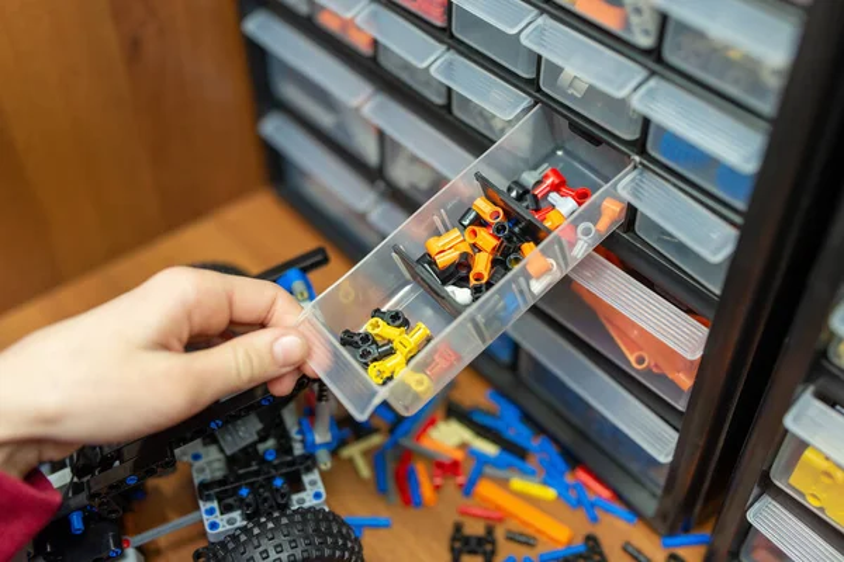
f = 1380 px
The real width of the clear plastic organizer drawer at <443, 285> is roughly 6.1 cm.
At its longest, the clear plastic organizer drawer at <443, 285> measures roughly 15.4 cm.
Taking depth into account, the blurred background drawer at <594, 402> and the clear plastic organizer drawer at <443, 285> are 11.0 cm apart.
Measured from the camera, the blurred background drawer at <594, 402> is 64.6 cm away.
